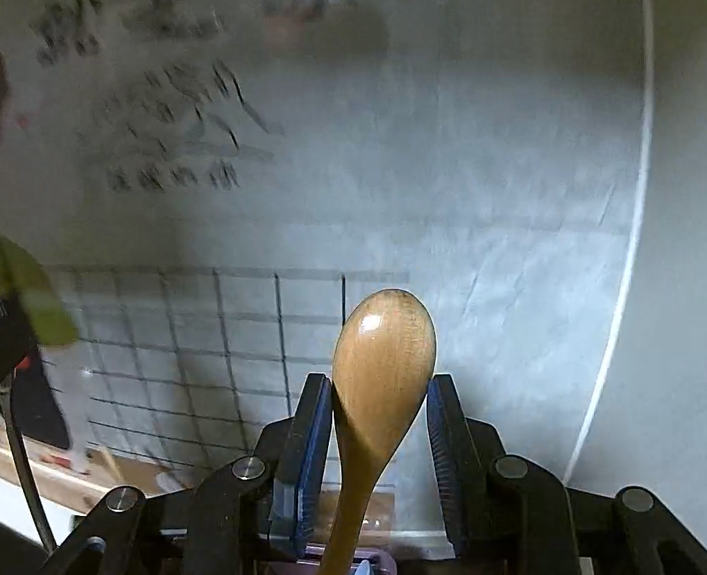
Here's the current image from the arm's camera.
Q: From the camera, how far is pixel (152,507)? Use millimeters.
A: 71 mm or so.
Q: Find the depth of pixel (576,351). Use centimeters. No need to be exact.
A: Looks like 26 cm.
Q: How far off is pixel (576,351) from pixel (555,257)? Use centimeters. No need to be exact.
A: Around 7 cm, point to point.
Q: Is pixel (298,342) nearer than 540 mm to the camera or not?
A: Yes
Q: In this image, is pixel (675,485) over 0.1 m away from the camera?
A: Yes
